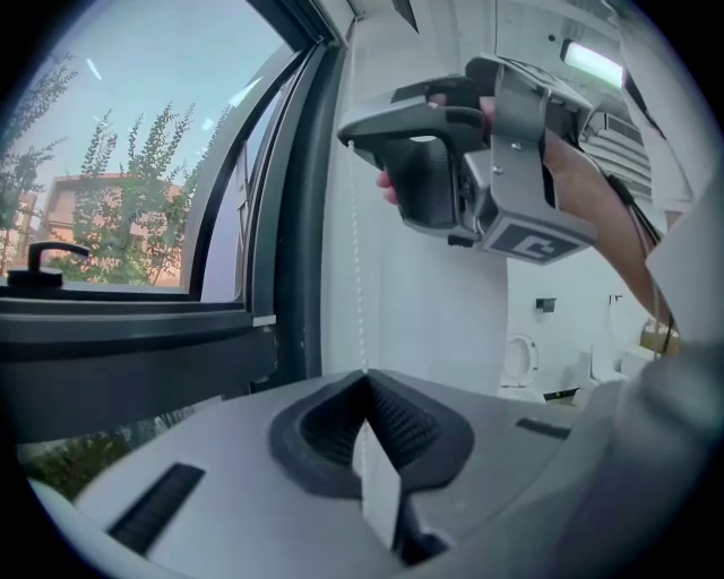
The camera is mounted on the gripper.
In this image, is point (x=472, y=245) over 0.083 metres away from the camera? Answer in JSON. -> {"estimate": true}
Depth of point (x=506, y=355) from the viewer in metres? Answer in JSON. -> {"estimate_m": 0.147}
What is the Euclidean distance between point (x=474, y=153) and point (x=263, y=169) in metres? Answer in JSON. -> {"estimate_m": 0.244}
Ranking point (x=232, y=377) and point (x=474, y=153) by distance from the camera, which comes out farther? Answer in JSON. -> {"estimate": "point (x=232, y=377)"}
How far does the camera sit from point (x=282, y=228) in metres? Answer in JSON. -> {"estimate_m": 0.218}
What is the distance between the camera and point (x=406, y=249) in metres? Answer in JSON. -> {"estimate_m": 0.192}
